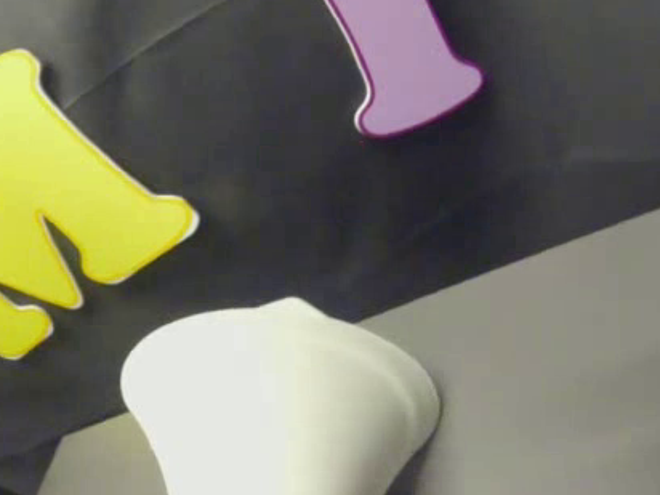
Query: Which is farther away in this picture, the spot at pixel (44, 290) or the spot at pixel (87, 132)?
Result: the spot at pixel (44, 290)
Query: Quick sanity check: the spot at pixel (154, 290) more than 40 cm out from the camera?
Result: yep
Query: I want to know how far the spot at pixel (96, 257) is from the camera. Report lengths in centimetres.
Result: around 54.8 cm
Query: I need to know if the spot at pixel (468, 193) is closer than 30 cm to the camera.
Result: nope
Query: What's the 3D distance the spot at pixel (44, 290) to the spot at pixel (468, 193)? Report lengths in centimetres.
Result: around 50.9 cm
Query: is the camera less than 200 cm away from the spot at pixel (5, 439)
Result: yep
Query: depth of the spot at pixel (596, 106)
Report lengths in centimetres.
Result: around 48.7 cm
